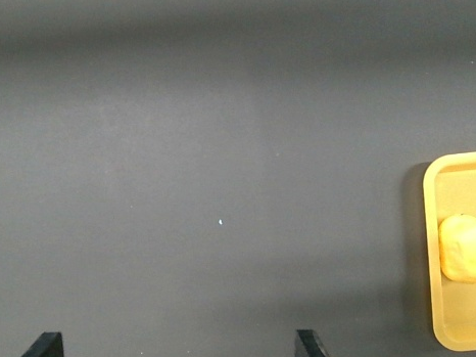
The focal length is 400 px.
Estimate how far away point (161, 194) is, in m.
0.554
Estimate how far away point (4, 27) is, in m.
0.544
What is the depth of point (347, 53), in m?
0.534
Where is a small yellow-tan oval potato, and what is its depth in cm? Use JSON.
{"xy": [466, 248], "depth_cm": 49.3}
